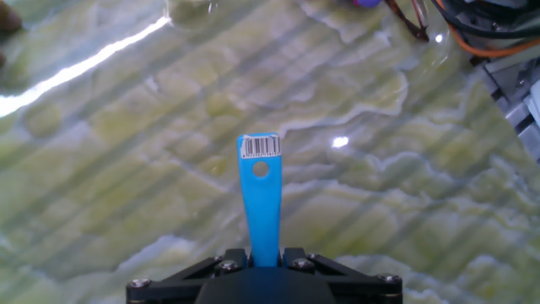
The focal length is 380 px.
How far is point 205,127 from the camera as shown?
31.3cm

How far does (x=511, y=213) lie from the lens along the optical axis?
362 mm

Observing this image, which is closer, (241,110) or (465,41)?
(241,110)

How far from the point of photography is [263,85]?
0.326 metres

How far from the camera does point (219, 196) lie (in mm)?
310

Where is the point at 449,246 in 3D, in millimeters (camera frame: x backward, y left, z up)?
(-346, -160, -88)

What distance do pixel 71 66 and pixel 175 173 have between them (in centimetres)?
11.5

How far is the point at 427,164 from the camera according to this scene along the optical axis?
350 millimetres

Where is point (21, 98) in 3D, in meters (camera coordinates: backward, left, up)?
(-0.288, 0.189, 0.038)

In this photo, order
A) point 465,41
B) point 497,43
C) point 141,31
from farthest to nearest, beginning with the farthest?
point 465,41 → point 497,43 → point 141,31

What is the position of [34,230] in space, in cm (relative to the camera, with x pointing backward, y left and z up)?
(-28.1, 17.5, -6.0)

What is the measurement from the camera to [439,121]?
356 millimetres

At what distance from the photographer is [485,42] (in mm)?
353

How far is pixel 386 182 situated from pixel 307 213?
0.078m

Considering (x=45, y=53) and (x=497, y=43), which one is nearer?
(x=45, y=53)

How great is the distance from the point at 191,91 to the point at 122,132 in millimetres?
62

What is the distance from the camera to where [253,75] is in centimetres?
32.5

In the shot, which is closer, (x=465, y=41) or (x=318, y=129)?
(x=318, y=129)

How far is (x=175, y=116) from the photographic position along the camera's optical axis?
1.014 feet

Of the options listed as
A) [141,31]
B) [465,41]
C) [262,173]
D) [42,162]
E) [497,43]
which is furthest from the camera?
[465,41]

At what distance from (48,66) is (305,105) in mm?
206

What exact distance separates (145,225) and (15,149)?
110 millimetres

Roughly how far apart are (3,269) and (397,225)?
0.312 m
